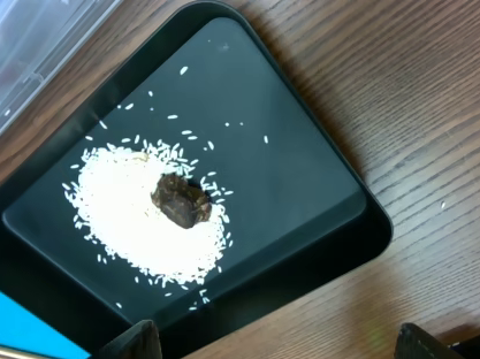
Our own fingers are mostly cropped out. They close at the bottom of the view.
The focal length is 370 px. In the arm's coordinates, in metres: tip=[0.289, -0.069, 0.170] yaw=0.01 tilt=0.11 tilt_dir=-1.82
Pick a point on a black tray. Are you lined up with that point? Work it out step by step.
Black tray: pixel (307, 226)
Going straight down, the gripper lands at: (284, 122)
Gap right in the picture ≈ 0.019 m
Gap up in the picture ≈ -0.081 m
Picture right, in the arm's axes = (cos(yaw), sin(yaw)) = (cos(0.01), sin(0.01)) = (1.000, 0.010)
Picture up, in the arm's axes = (-sin(yaw), cos(yaw)) = (-0.010, 1.000)
Move = gap right × picture right + gap up × picture up = 0.019 × (1.000, 0.010) + (-0.081) × (-0.010, 1.000) = (0.020, -0.081) m
Goal = tip + move = (0.289, -0.069) + (0.020, -0.081) = (0.309, -0.150) m
Distance to move = √(0.020² + (-0.081)²) = 0.083 m
Lined up (within 0.02 m)? 0.083 ≥ 0.02, so no
